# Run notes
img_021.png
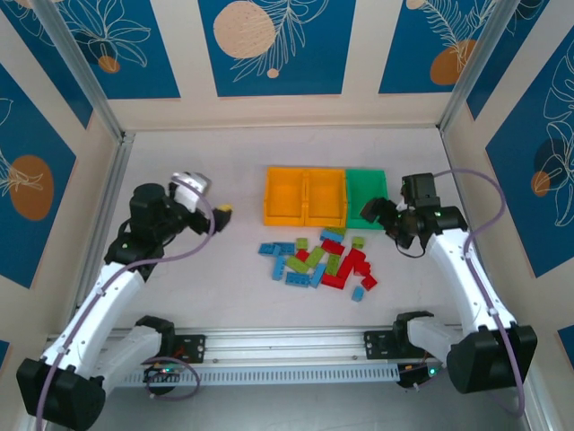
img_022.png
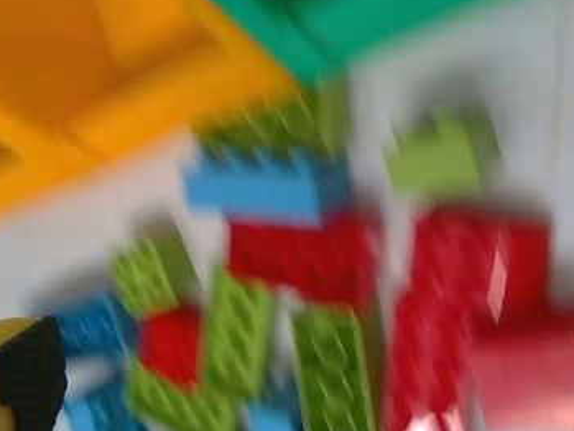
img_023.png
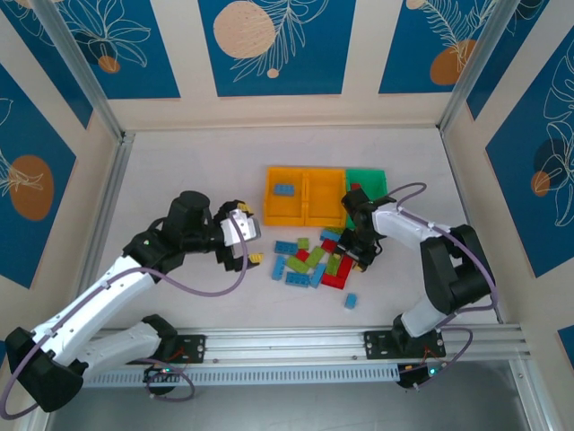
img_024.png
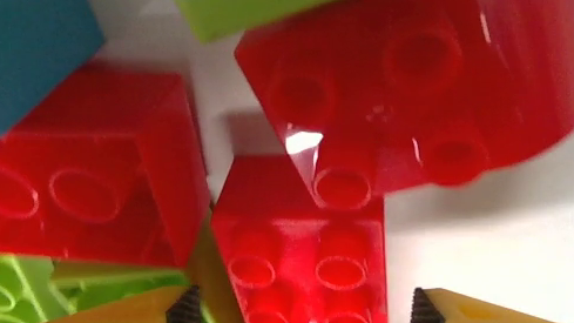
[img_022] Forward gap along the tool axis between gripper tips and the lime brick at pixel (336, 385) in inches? 5 inches
